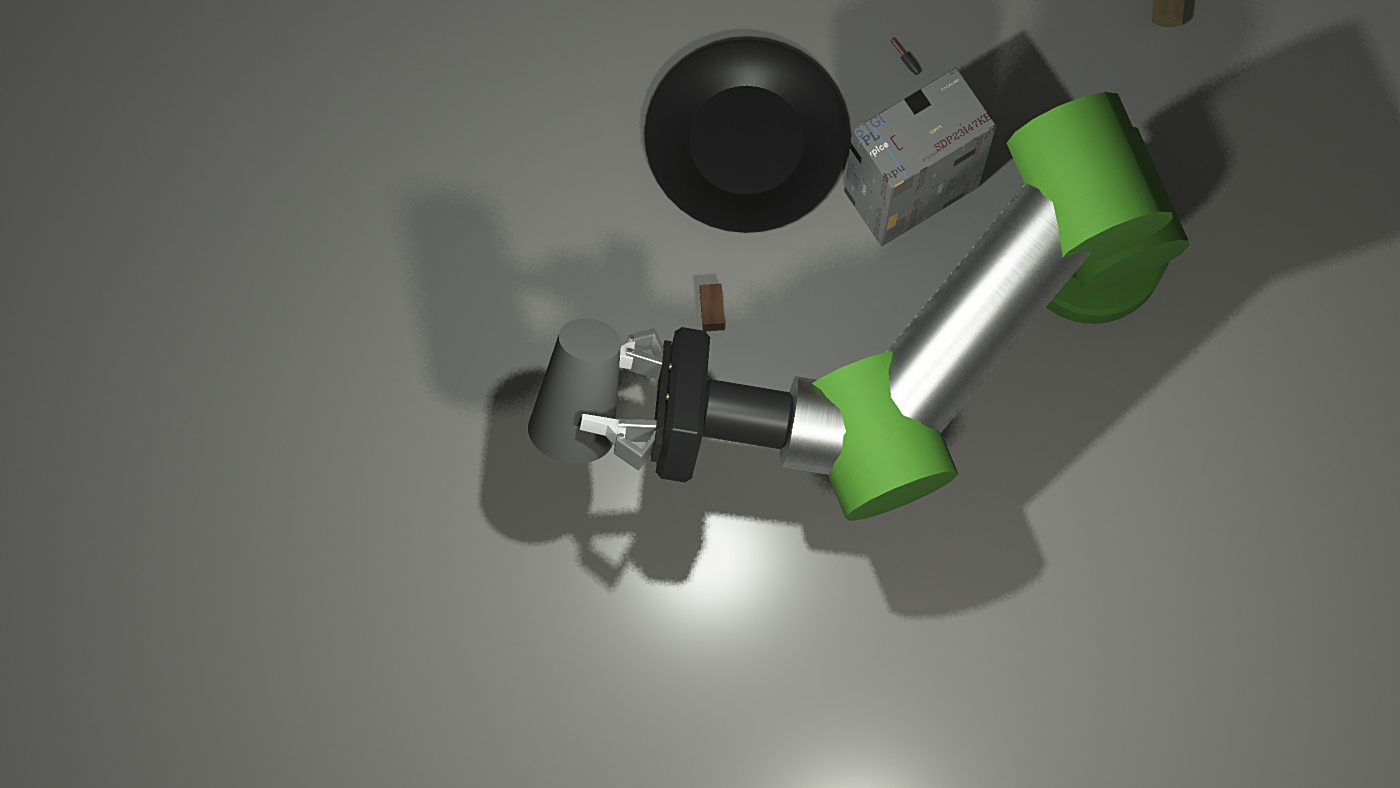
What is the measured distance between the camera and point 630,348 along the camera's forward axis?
219.4cm

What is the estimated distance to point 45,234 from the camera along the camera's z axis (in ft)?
7.915

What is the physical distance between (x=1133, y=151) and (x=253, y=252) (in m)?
0.765

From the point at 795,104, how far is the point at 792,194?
83 mm

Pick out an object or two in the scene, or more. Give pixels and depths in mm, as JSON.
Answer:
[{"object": "plug", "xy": [907, 58], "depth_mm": 2433}, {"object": "block", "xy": [712, 307], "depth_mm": 2367}]

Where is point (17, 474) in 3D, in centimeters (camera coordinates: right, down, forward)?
(-57.3, 6.8, 236.4)

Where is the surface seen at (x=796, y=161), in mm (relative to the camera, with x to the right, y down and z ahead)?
(83, -200, 2417)

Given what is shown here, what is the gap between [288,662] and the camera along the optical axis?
232.5 centimetres

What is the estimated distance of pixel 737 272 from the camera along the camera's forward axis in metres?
2.399

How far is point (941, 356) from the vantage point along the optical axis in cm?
214.2

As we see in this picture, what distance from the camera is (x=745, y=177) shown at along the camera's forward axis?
7.921 feet

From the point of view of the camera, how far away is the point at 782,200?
240.2cm

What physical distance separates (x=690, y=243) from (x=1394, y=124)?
61.5cm

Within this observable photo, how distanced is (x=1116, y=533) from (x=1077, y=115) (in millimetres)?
399

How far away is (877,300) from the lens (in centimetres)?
239.2
